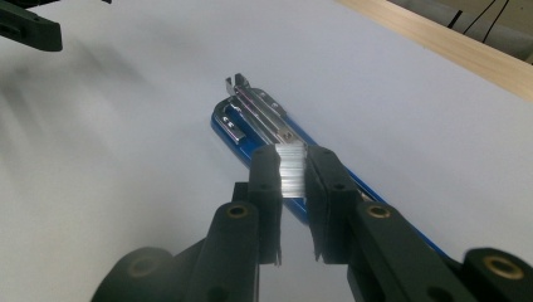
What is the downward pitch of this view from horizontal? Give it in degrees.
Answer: 54
